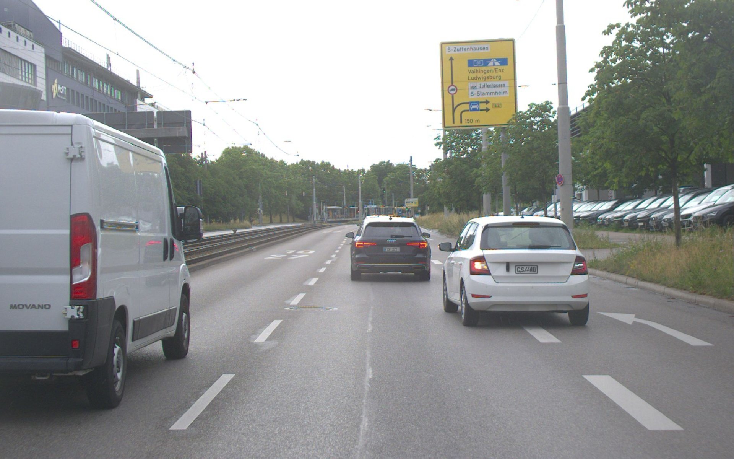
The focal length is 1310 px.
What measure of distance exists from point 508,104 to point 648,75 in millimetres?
27071

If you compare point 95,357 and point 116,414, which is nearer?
point 95,357

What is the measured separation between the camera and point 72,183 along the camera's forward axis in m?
8.43

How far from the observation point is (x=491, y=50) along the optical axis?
56540mm

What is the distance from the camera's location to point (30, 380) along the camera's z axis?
8.37m

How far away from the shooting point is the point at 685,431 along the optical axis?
9062 mm

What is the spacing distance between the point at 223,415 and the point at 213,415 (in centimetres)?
26

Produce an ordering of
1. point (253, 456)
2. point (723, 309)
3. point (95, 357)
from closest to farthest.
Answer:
point (253, 456) → point (95, 357) → point (723, 309)

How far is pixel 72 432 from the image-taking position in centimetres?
863

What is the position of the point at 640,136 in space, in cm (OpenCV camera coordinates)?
(617, -196, 2932)

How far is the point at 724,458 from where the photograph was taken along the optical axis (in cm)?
809

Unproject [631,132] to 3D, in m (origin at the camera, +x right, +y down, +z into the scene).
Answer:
(6.22, -2.14, 30.53)

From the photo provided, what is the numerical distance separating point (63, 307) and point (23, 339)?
1.06ft

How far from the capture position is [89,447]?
8.45 metres

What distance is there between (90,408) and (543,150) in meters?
43.9

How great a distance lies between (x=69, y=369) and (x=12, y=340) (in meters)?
0.42

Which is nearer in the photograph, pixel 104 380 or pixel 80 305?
pixel 80 305

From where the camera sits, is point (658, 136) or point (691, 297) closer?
point (691, 297)

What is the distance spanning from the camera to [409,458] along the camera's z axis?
8.14 m

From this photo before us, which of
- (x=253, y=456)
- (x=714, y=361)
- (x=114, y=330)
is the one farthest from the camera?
(x=714, y=361)

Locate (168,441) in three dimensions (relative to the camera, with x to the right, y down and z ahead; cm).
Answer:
(-128, 141, 858)

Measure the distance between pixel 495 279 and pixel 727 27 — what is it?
24.7 ft

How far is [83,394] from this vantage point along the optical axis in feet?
28.4
